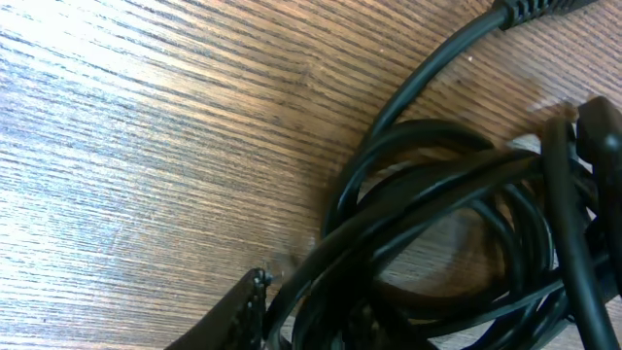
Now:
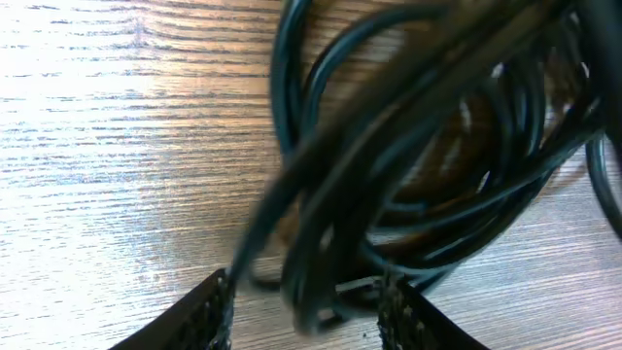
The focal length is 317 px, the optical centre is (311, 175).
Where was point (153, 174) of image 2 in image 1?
[260, 191]
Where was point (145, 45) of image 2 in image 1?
[304, 85]
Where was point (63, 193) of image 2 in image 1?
[182, 183]
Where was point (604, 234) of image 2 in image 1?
out of view
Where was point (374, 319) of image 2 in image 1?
out of view
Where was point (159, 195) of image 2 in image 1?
[257, 210]
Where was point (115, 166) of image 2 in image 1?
[234, 174]
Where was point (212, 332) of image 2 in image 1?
on the gripper
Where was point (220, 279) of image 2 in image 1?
on the gripper
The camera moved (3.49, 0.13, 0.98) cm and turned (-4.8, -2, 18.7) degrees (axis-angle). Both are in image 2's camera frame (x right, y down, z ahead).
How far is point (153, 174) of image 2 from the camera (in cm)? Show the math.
In image 1: (260, 191)
Lens distortion: small
Without the rotation = (260, 191) rotated by (4.8, 2, -18.7) degrees = (275, 178)
Shift in x = 275 - 153 = 122 px
Pixels from centre = 275 - 311 = -36 px
Depth = (focal length * move right - pixels from centre * move ahead) / shift = (317 * 3.49 - (-36) * 0.98) / 122 = (1106.33 - (-35.28)) / 122 = 1141.61 / 122 = 9.4 cm
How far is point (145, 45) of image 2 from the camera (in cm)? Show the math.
In image 1: (304, 85)
Lens distortion: small
Without the rotation = (304, 85) rotated by (4.8, 2, -18.7) degrees = (281, 62)
Shift in x = 281 - 145 = 136 px
Pixels from centre = 281 - 311 = -30 px
Depth = (focal length * move right - pixels from centre * move ahead) / shift = (317 * 3.49 - (-30) * 0.98) / 136 = (1106.33 - (-29.4)) / 136 = 1135.73 / 136 = 8.4 cm
